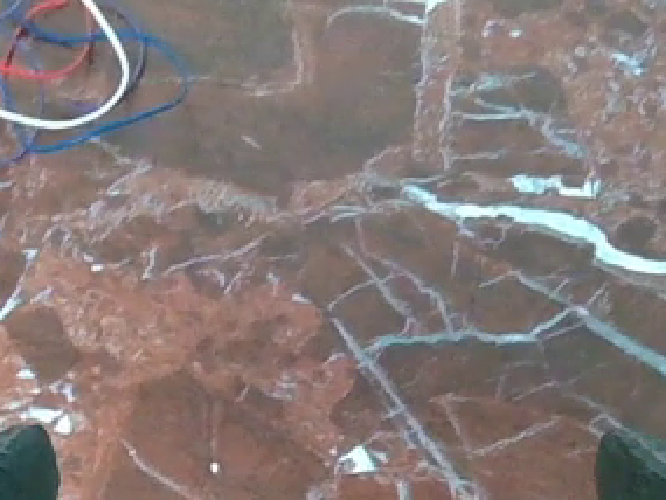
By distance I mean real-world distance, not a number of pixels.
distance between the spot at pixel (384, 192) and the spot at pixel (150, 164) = 96mm.
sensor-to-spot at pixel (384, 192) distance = 376mm.
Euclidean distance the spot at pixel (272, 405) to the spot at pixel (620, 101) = 200mm.
